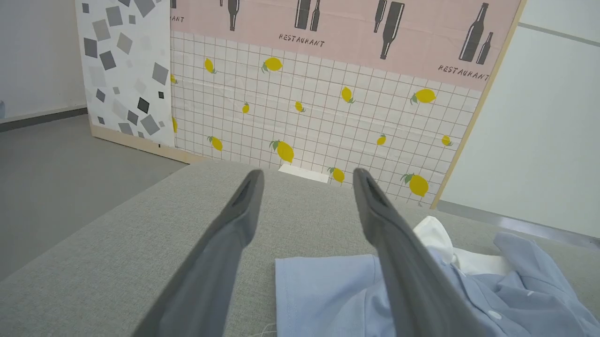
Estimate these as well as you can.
The z-distance from the camera to point (43, 106) is 134.6 centimetres.
The segment joining point (43, 106) and point (431, 44) has a length of 212.3 centimetres.
The camera sees point (139, 40) at a depth of 100.8 centimetres.
